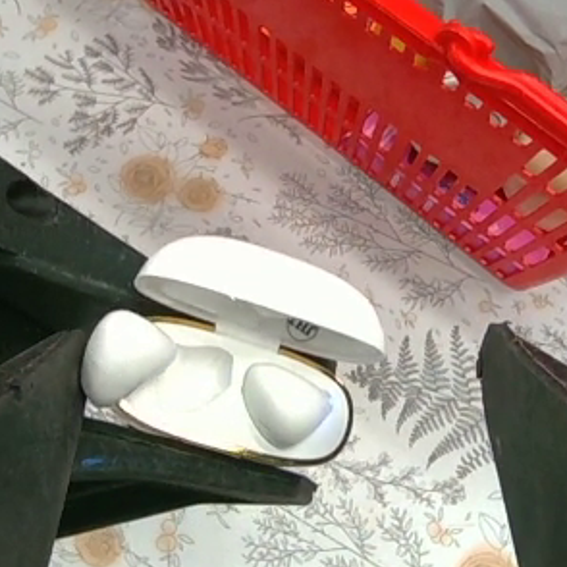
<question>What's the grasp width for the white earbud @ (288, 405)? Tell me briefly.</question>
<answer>Around 0.7 inches across.</answer>
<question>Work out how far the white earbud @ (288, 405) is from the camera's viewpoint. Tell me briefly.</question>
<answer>Roughly 6.0 inches from the viewpoint.</answer>
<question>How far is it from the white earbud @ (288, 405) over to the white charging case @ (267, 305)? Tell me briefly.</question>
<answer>Looks like 0.8 inches.</answer>
